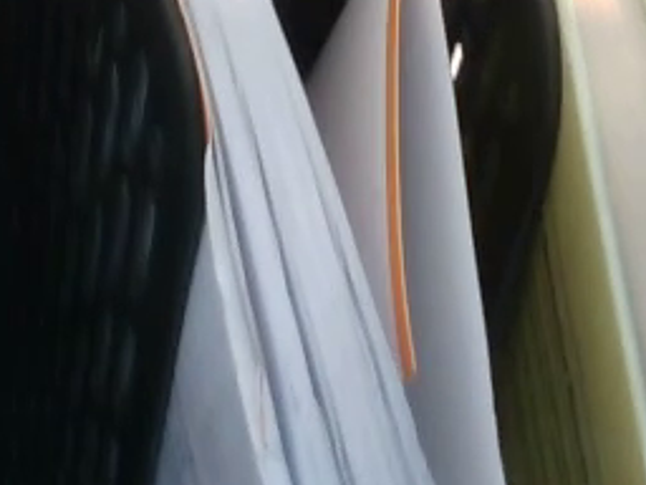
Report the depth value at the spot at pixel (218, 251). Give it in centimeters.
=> 23.6 centimeters
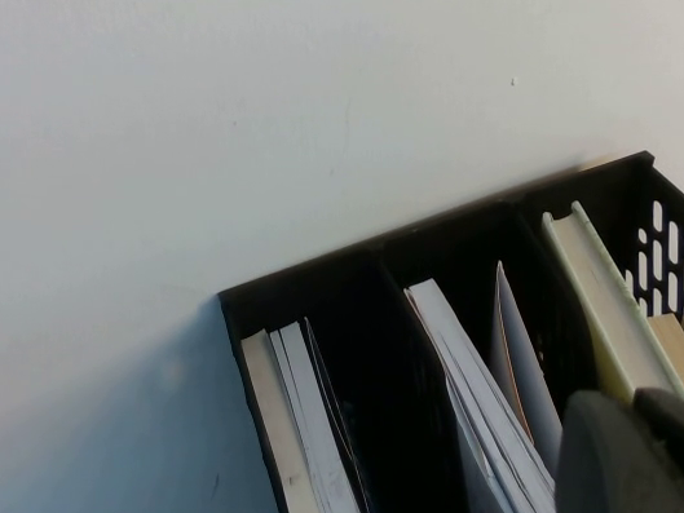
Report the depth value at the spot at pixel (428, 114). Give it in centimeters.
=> 36.1 centimeters
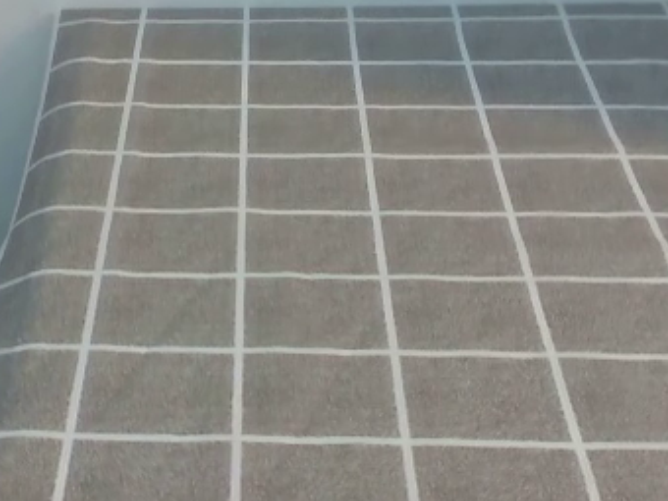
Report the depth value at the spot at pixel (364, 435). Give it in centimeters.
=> 35.4 centimeters
